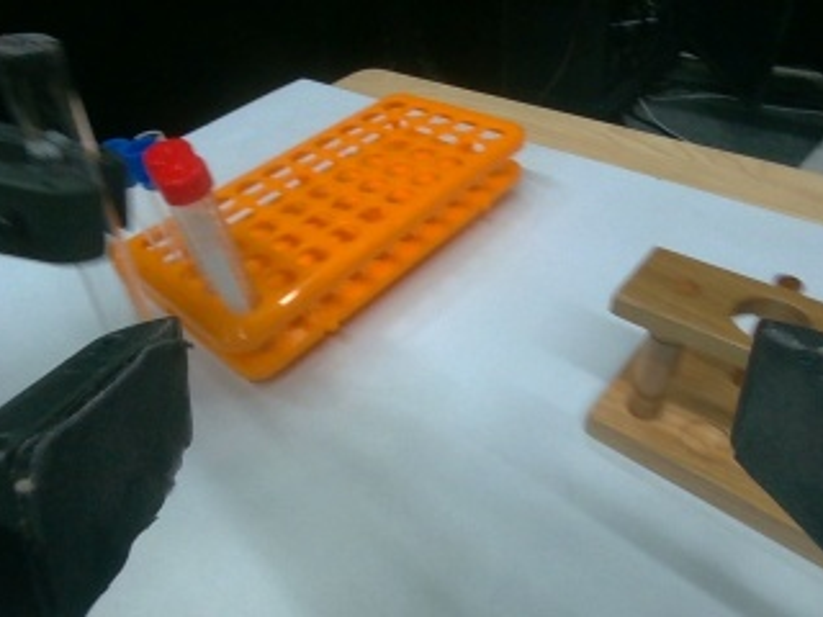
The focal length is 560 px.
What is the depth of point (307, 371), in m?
0.298
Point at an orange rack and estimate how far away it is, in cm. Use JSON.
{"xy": [369, 196], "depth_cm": 32.7}
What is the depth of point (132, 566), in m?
0.230
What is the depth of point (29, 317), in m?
0.360
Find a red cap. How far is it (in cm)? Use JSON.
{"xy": [178, 170], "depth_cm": 21.6}
